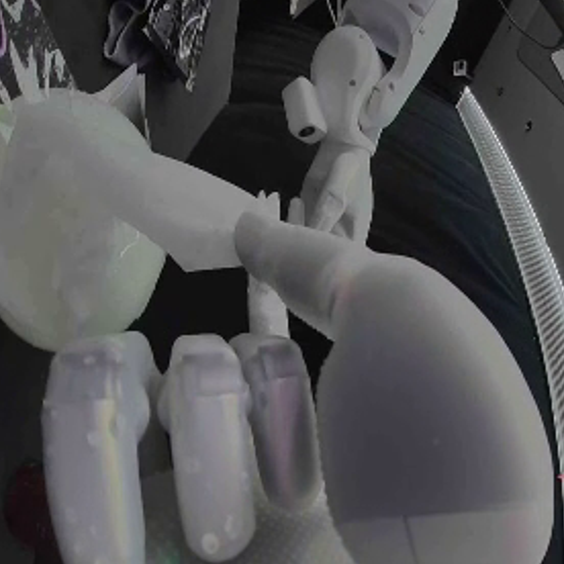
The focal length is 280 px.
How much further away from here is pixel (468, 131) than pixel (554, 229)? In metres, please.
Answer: 1.00 metres.
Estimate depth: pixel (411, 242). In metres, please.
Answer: 1.13 metres.
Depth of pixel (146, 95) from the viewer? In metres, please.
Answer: 0.35 metres.
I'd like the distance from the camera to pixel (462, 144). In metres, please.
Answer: 1.91 metres.
